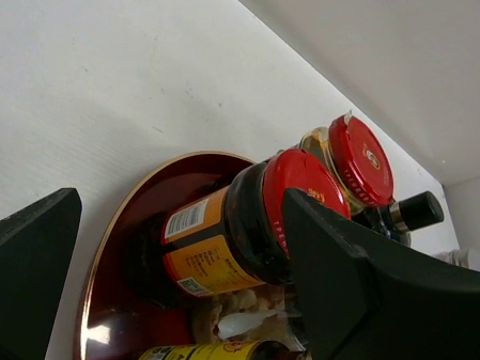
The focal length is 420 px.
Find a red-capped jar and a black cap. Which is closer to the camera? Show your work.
Red-capped jar: pixel (345, 145), depth ≈ 26.1 cm
Black cap: pixel (419, 209), depth ≈ 30.7 cm
Depths: 26.1 < 30.7
Closer to the camera: red-capped jar
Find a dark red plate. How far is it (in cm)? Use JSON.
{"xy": [118, 324], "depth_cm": 25.3}
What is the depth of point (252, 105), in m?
0.47
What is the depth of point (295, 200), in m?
0.13
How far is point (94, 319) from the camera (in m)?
0.24
